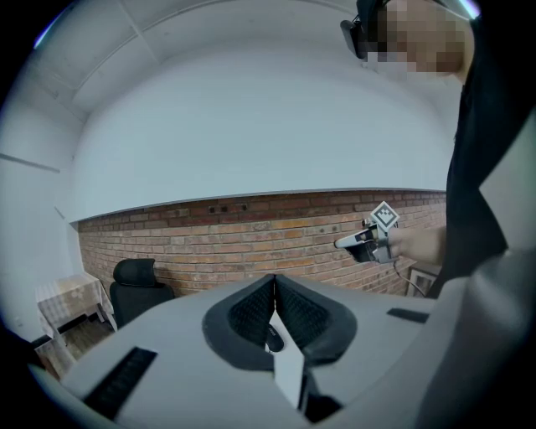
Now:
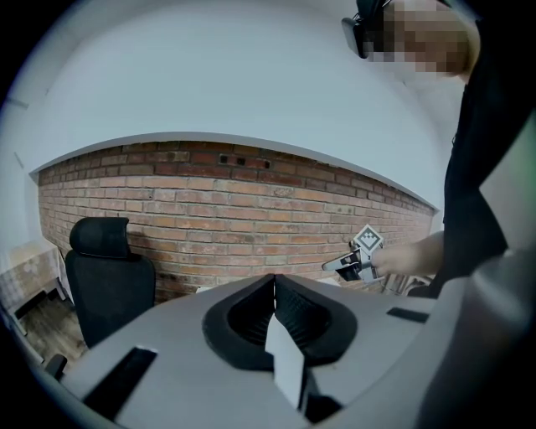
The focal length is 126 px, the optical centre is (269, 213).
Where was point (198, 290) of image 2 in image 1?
hidden
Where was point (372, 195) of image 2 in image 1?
[360, 206]
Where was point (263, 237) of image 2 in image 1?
[251, 265]
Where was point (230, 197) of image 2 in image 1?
[221, 237]
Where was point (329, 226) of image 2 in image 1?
[313, 248]
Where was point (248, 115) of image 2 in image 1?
[215, 179]
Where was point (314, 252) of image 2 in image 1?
[303, 274]
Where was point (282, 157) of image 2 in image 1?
[255, 198]
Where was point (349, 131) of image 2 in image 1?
[306, 160]
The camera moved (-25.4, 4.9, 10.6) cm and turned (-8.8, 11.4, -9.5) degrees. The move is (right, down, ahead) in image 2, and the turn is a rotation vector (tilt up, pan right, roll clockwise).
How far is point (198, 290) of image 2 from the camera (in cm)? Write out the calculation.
Same point in image 1: hidden, so can't triangulate
Depth ≈ 52.9 cm
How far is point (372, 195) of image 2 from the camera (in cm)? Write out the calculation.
Same point in image 1: (360, 206)
Lens distortion: too large to triangulate
Depth ≈ 74.2 cm
